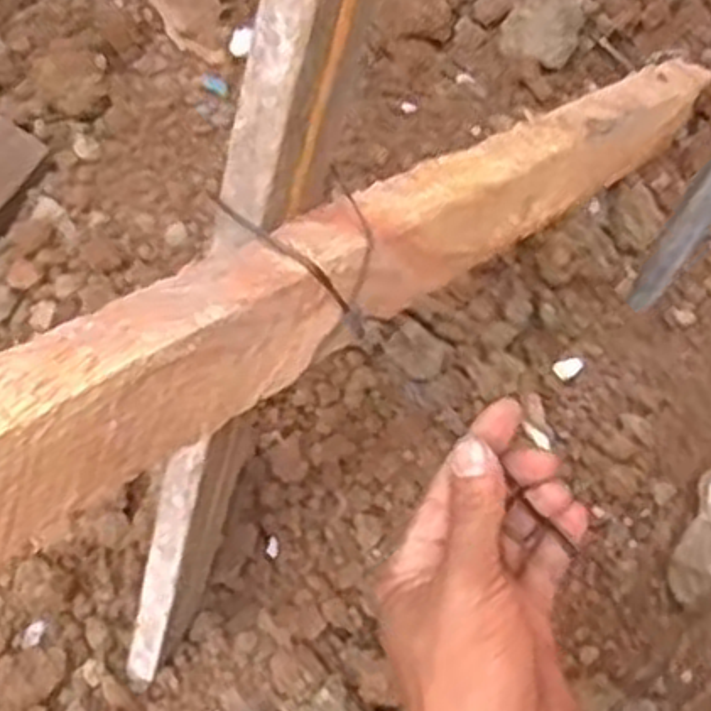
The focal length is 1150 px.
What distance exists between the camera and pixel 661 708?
639 mm

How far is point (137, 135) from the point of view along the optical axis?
80.0cm

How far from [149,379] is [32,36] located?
0.553 meters

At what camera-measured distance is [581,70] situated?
841mm

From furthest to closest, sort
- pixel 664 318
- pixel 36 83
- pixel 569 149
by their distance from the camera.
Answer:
1. pixel 36 83
2. pixel 664 318
3. pixel 569 149

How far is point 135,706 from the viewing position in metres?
0.644

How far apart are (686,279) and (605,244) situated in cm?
5.7

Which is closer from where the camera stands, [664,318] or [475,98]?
[664,318]

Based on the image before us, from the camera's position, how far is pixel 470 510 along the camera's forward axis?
0.447 m

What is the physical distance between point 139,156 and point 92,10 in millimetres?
119

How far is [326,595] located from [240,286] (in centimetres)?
31.4

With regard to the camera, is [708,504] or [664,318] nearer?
[708,504]

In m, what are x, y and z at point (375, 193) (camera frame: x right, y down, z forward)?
(0.008, -0.068, 0.486)

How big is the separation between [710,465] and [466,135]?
0.925 ft

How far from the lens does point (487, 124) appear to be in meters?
0.806

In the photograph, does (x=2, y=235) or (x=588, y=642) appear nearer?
(x=588, y=642)

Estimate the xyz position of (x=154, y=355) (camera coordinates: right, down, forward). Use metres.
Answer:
(-0.062, 0.000, 0.351)

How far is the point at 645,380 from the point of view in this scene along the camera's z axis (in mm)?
714

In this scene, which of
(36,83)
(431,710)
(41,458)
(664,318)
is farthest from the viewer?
(36,83)

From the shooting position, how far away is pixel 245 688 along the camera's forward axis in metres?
0.643

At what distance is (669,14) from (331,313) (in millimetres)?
526

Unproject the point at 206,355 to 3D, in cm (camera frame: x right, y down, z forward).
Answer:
(-4.9, 0.0, 37.5)

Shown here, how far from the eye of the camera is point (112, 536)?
2.212 ft
